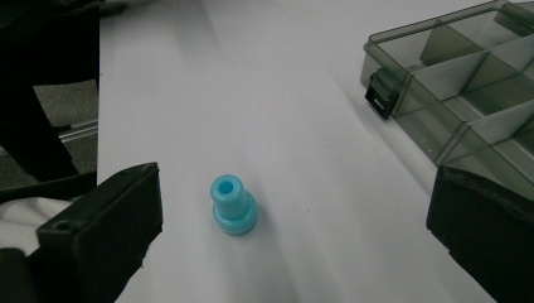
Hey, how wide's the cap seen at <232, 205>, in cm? Somewhere near 2.6 centimetres.
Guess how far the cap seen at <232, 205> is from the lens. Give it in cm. Close to 14.6 centimetres.
